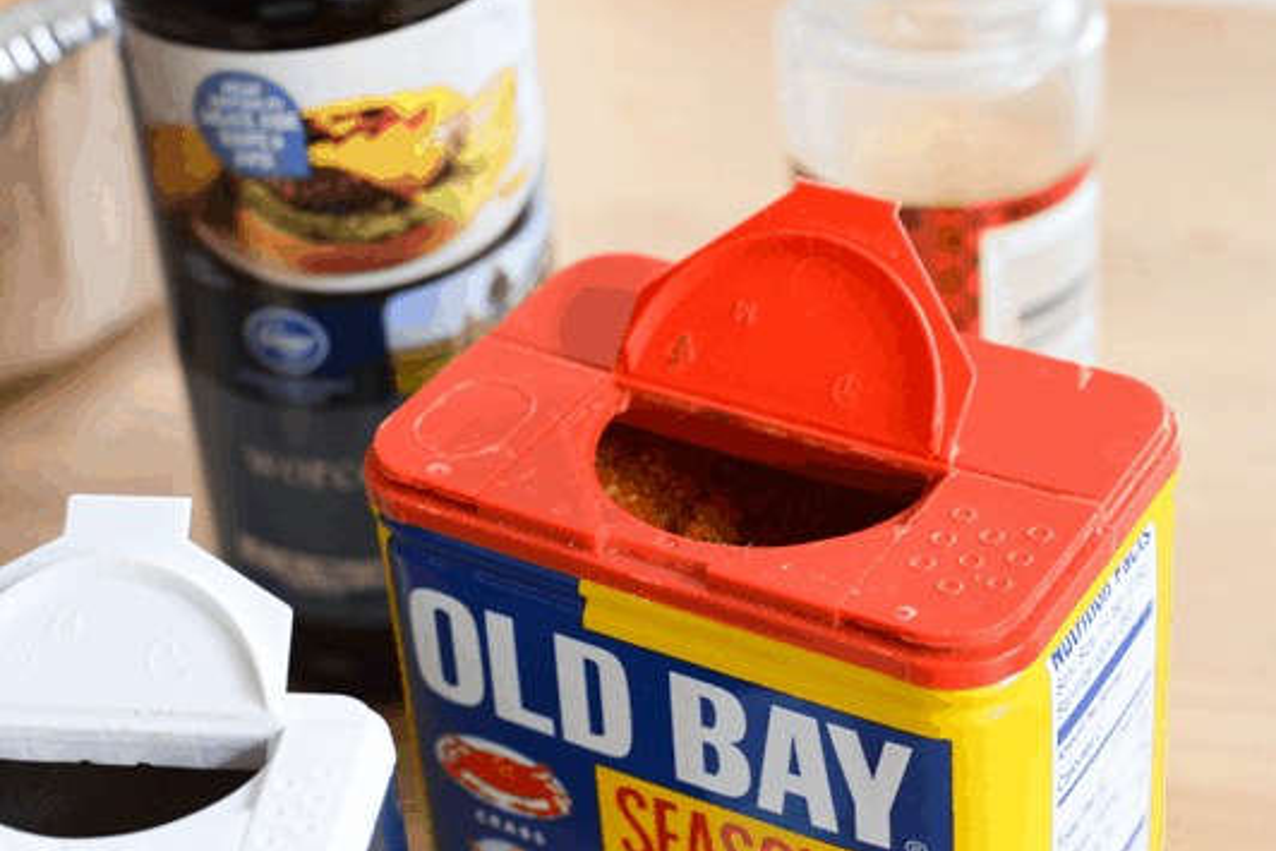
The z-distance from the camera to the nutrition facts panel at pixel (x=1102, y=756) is 16.4 in.
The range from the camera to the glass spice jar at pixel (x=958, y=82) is 21.3 in.
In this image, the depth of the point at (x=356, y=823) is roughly 14.3 in.
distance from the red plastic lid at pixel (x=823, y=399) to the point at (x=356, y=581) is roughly 4.1 in
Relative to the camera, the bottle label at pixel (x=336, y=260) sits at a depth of 18.1 in.
